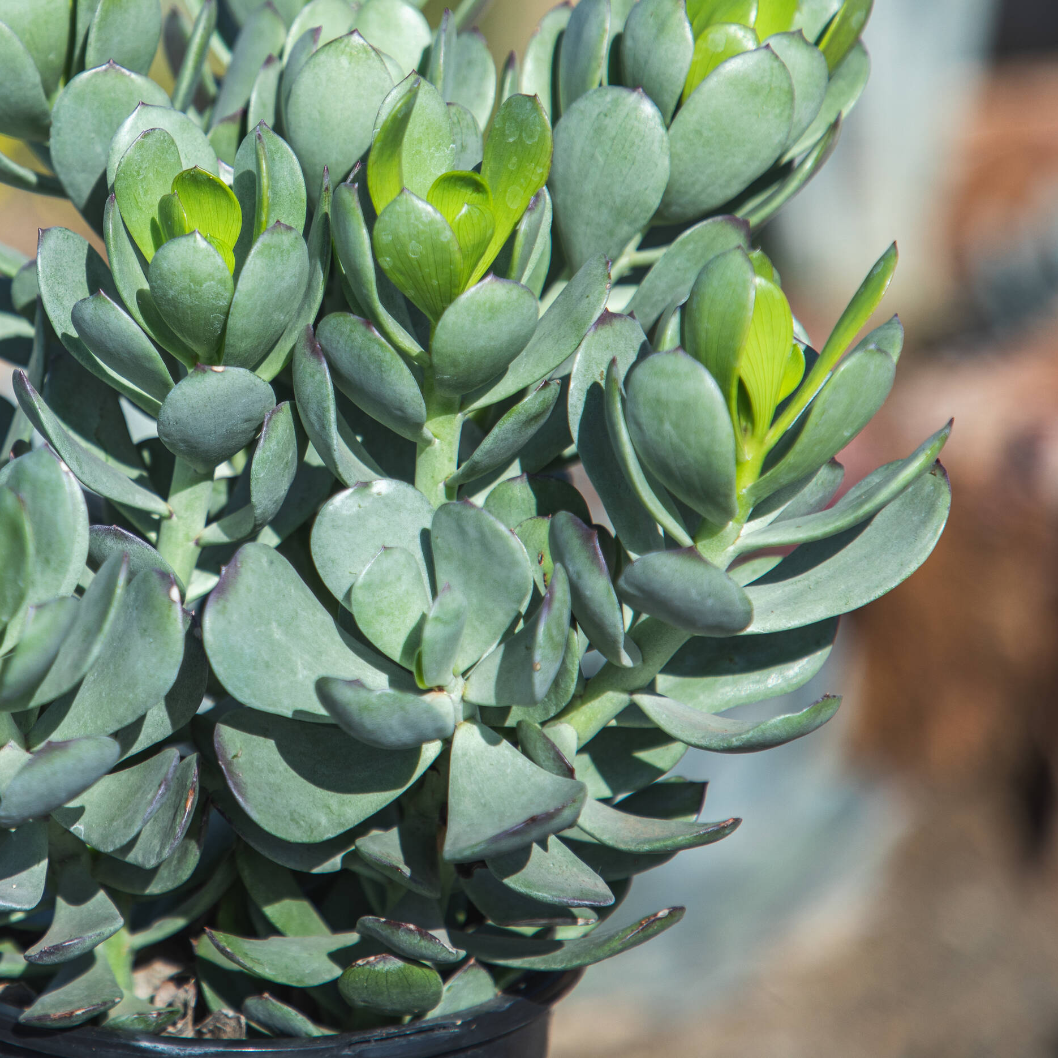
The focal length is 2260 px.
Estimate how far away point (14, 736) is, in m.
0.46
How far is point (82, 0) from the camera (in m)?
0.50
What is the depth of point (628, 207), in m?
0.46
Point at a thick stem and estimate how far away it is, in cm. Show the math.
Position in the image: (184, 520)
Opposite edges: (183, 595), (191, 464)
Size in the image = √((191 - 183)² + (595 - 464)²) = 131 px
Actual size ≈ 2.8 cm
Distance = focal length · actual size / size in the image = 2260 · 2.8 / 131 = 48.3 cm
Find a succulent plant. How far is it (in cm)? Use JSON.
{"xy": [278, 469], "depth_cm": 45.2}
